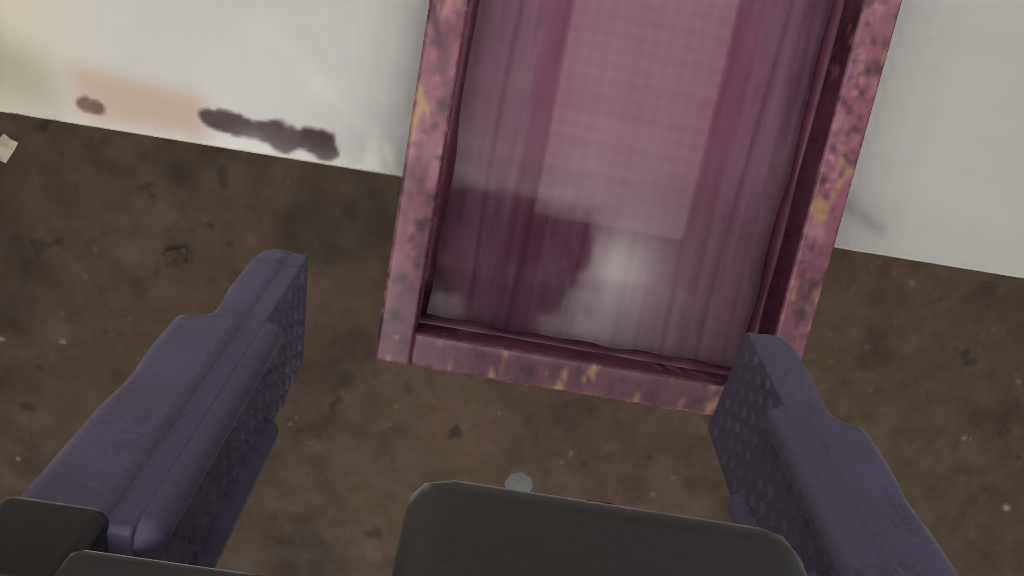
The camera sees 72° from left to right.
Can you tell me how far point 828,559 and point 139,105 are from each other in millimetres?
277

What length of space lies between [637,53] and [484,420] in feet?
2.737

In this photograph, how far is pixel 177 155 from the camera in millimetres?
954

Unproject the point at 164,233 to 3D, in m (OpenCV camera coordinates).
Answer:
(-0.480, -0.075, 0.975)

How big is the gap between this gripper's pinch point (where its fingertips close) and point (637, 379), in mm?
121

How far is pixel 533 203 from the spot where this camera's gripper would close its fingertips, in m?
0.124

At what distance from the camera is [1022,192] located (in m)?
0.289

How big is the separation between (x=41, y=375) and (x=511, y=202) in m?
1.010

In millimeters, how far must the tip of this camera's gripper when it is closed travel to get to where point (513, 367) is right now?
109

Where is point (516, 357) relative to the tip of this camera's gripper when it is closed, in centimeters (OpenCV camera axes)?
(0.0, 1.3, 10.7)

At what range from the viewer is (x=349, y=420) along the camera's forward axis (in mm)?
1037

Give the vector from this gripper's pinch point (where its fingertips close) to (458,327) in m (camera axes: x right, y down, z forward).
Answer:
(-0.023, 0.002, 0.119)

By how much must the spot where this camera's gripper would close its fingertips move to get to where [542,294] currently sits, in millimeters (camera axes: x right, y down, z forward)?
(10, -10, 123)

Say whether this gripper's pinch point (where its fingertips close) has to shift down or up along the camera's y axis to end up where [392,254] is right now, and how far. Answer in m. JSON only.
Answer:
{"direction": "up", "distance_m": 0.025}

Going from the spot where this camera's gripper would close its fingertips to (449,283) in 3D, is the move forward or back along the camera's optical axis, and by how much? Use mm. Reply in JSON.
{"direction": "forward", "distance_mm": 121}

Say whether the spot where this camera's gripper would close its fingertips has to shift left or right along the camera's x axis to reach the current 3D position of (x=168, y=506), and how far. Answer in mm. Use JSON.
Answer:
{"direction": "left", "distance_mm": 44}

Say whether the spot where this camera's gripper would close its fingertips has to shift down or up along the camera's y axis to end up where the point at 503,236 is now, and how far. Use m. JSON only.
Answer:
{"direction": "up", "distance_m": 0.033}

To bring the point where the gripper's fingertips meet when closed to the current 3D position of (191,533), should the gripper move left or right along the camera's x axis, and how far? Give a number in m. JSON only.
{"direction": "left", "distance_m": 0.049}

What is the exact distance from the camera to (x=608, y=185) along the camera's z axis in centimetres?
27.3

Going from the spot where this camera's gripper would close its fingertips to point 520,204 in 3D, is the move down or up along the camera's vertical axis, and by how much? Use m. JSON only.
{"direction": "up", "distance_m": 0.045}
